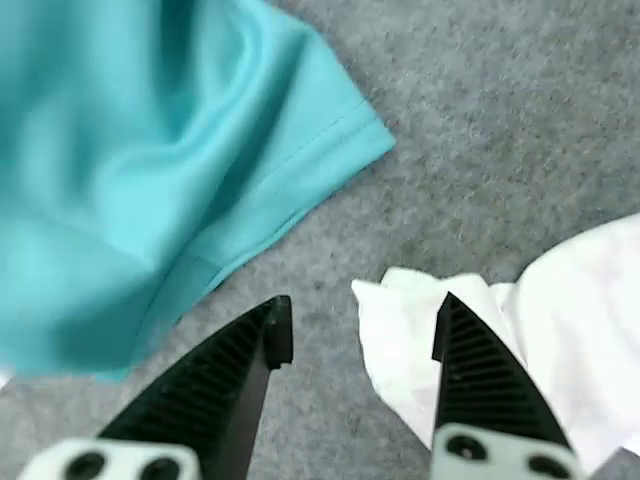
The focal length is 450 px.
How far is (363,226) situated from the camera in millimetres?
168

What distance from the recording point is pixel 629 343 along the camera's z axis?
7.29 inches

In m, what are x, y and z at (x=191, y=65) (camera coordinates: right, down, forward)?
(-0.035, -0.051, 0.139)

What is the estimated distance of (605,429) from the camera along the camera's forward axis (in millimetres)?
195

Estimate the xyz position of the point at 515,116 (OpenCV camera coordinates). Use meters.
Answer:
(0.070, -0.040, 0.155)

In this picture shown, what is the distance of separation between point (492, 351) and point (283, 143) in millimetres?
90

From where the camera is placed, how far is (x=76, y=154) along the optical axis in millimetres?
132

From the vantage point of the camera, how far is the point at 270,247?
6.72 inches

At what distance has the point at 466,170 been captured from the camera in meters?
0.161

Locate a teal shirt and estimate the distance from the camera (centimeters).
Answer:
(151, 150), 13.7 centimeters

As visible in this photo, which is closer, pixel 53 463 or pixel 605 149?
pixel 53 463

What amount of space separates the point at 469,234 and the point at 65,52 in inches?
5.60

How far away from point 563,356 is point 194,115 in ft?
0.556

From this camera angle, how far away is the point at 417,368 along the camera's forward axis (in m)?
0.183

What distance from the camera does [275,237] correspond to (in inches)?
6.56

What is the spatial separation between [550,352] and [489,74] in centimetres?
11.3

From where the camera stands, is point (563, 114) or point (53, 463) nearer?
point (53, 463)
